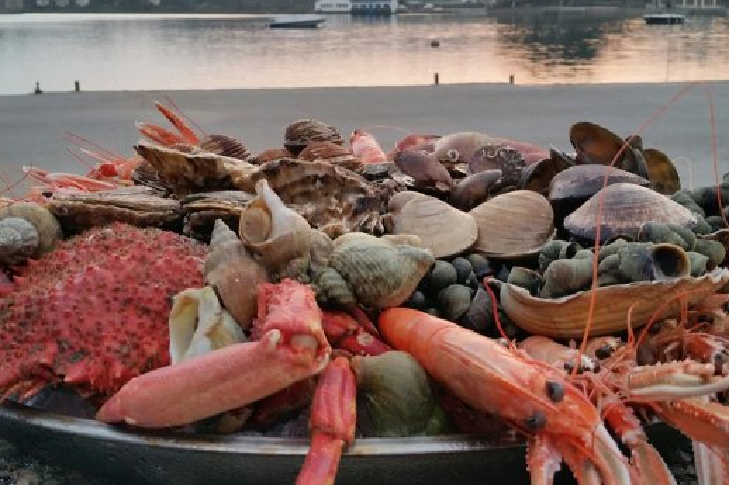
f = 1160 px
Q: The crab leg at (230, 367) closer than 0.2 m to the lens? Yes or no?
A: no
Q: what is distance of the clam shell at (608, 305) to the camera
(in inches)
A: 25.3 in
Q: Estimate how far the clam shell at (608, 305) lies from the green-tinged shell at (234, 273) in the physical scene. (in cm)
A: 21.0 cm
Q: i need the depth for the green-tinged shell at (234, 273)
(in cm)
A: 66.0 cm
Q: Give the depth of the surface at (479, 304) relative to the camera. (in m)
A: 0.698 m
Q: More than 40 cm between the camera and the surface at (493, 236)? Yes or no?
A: yes
